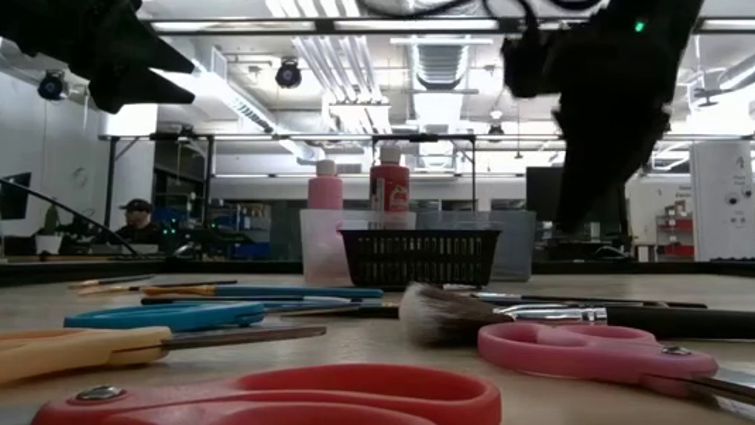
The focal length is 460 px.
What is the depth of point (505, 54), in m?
0.307
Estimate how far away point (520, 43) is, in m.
0.295
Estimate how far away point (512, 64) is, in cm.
31.4
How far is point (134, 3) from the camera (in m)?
0.489
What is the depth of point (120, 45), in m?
0.408
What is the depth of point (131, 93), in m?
0.483
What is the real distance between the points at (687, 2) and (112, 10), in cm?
44.7
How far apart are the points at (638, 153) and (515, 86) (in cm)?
10.5
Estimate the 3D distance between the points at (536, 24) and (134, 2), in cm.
43.7
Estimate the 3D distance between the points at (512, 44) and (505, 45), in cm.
0.6
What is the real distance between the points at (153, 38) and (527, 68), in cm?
34.6
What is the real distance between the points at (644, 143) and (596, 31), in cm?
8.5
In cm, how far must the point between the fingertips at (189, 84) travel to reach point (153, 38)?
5.7
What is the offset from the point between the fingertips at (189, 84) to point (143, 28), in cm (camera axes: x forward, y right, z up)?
-5.3, -1.6, 3.7
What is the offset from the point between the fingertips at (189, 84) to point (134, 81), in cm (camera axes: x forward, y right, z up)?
1.4, -6.6, 0.7
